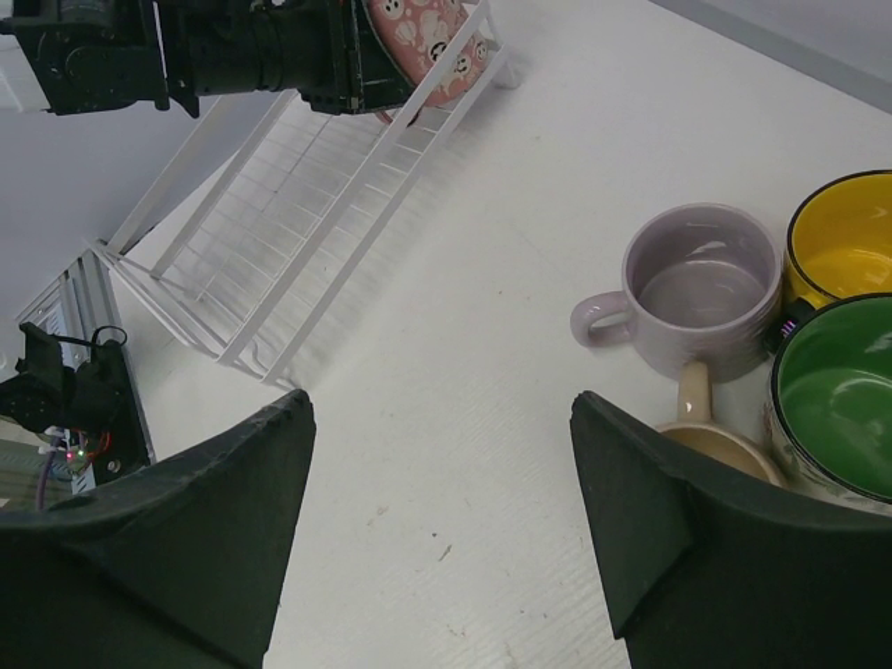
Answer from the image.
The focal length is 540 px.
**If the image were mirrored left-to-right, which side would the yellow mug at (841,229) be on relative to the lilac mug at (698,298), right or left?**
Left

**If the arm picks up the yellow mug at (841,229) and sets it down on the lilac mug at (698,298), is its sideways motion in the image rightward?**
No

**Which has less clearance from the photo's top edge, the yellow mug at (841,229) or the beige mug at (694,431)?**
The yellow mug

**Facing the same way as the lens, would the beige mug at (694,431) be off to your left or right?**
Right

**In image coordinates where y increases downward, which object has the bigger y value: the green mug at (828,407) or the lilac mug at (698,298)?**
The green mug

**Should someone behind the camera, looking the same way, grab the green mug at (828,407) with their left or right hand if they want to reach across their body?**
Left

